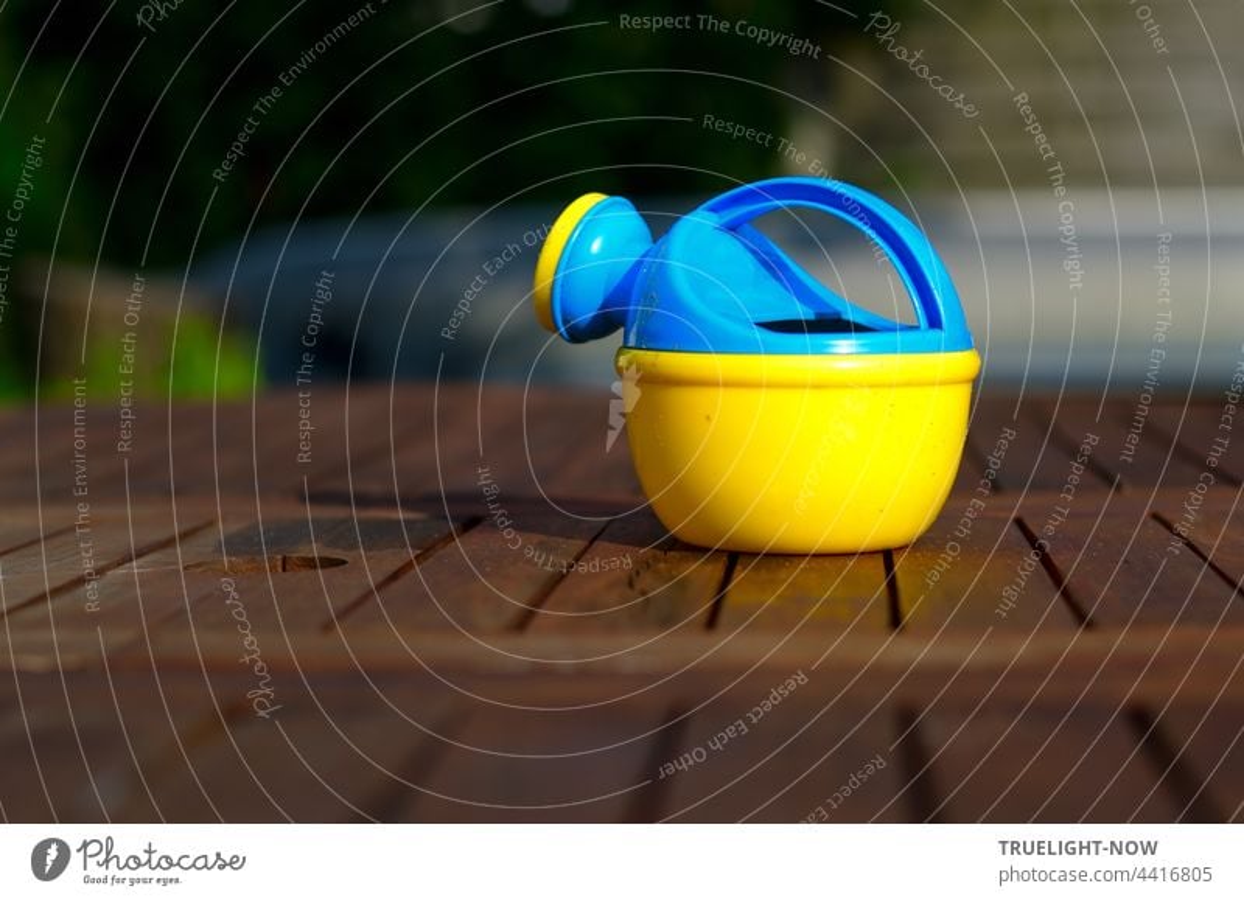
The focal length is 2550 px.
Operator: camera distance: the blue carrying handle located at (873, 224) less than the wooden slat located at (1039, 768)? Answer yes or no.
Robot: no
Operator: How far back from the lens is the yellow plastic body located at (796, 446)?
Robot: 78 centimetres
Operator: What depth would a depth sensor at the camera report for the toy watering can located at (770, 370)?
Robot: 77 centimetres
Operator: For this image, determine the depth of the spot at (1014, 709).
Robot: 66 centimetres
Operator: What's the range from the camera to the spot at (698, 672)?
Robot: 69 centimetres
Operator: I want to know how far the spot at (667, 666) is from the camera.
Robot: 69 centimetres
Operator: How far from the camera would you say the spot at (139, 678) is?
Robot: 69 centimetres
